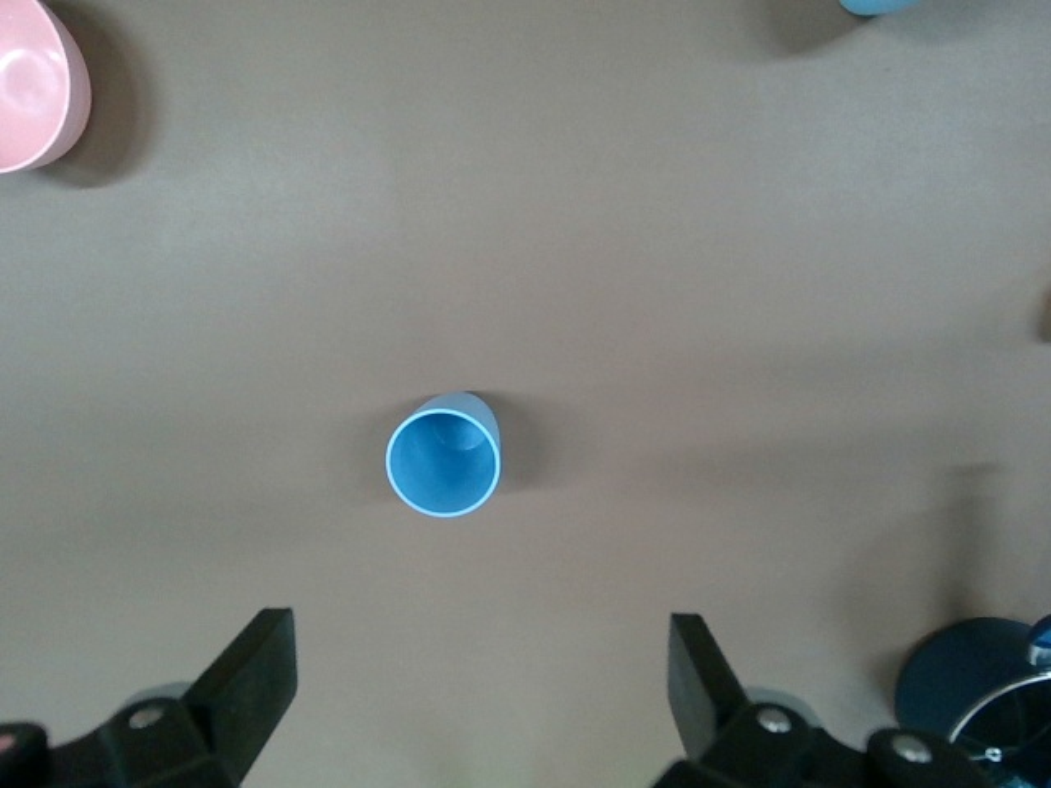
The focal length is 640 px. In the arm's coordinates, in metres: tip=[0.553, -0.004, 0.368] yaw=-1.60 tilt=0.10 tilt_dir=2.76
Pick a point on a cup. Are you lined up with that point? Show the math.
Cup: pixel (444, 452)
Where the gripper would land: (527, 376)
Offset right in the picture ≈ -0.067 m
Offset up in the picture ≈ -0.059 m
Picture right, in the arm's axes = (cos(yaw), sin(yaw)) = (cos(-1.60), sin(-1.60)) = (-0.029, -1.000)
Picture up, in the arm's axes = (-sin(yaw), cos(yaw)) = (1.000, -0.029)
Move = offset right · picture right + offset up · picture up = -0.067 · (-0.029, -1.000) + (-0.059) · (1.000, -0.029) = (-0.057, 0.069) m
New position = tip + move = (0.553, -0.004) + (-0.057, 0.069) = (0.496, 0.065) m
Distance to move = √((-0.057)² + 0.069²) = 0.089 m
Lined up (within 0.02 m)? 0.089 ≥ 0.02, so no
